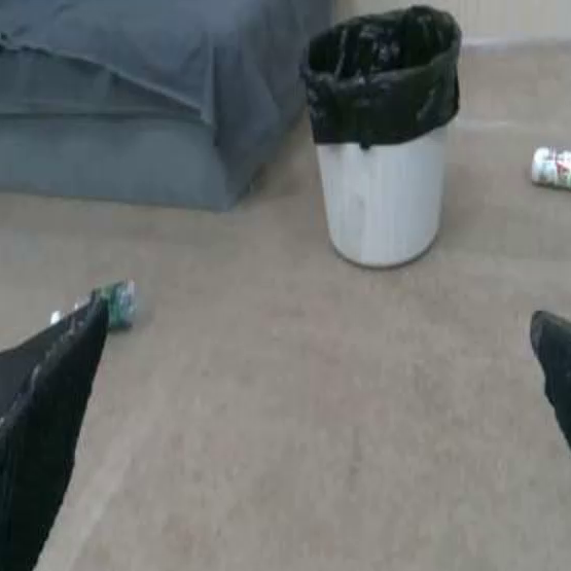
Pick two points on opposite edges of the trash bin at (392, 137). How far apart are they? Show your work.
True size ≈ 19.7 cm
Opposite edges: (316, 151), (445, 129)
Size in the image = sqrt((445 - 316)^2 + (151 - 129)^2) = 131 px
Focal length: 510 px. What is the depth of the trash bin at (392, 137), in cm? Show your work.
Depth = focal length * true size / size in the image = 510 * 19.7 / 131 = 76.7 cm
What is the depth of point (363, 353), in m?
0.76
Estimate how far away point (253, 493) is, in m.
0.64
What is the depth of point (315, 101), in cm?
76.6
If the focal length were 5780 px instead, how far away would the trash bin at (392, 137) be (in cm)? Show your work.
Depth = focal length * true size / size in the image = 5780 * 19.7 / 131 = 869.2 cm
